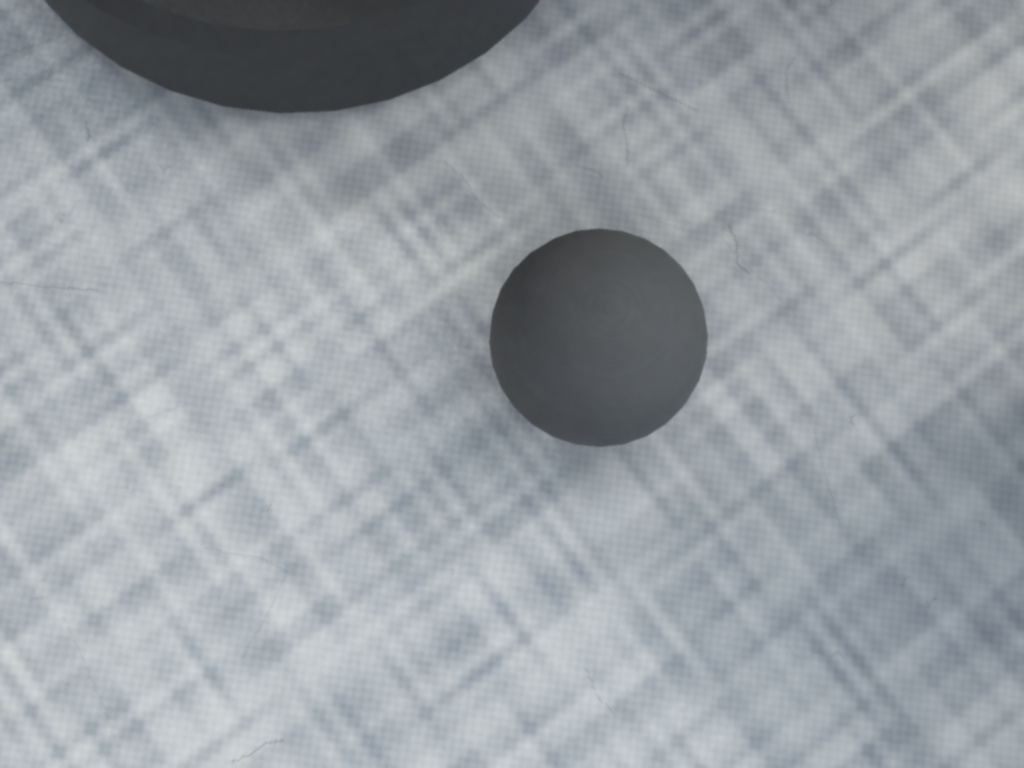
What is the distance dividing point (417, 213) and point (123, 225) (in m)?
0.062

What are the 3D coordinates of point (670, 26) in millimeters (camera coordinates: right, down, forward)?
(35, -79, 365)

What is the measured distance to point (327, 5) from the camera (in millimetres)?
323

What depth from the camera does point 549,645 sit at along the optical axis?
1.085ft

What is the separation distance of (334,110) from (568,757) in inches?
5.62

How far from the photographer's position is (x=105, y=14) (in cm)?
32.5

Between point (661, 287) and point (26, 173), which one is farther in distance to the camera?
point (26, 173)

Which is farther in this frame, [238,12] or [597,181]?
[597,181]

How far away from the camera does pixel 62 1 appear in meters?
0.336

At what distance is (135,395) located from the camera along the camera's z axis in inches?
13.30

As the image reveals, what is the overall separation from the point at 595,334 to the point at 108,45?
4.84 inches

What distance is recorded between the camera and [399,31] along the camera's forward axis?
326 millimetres

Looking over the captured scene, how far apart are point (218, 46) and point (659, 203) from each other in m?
0.098

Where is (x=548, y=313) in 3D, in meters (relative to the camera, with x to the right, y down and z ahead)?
(0.007, -0.013, 0.306)

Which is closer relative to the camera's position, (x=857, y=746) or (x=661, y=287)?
(x=661, y=287)

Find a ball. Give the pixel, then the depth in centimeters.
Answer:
(598, 337), 30.3 centimeters

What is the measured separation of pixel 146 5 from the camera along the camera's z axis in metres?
0.321

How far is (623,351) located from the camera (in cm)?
30.3
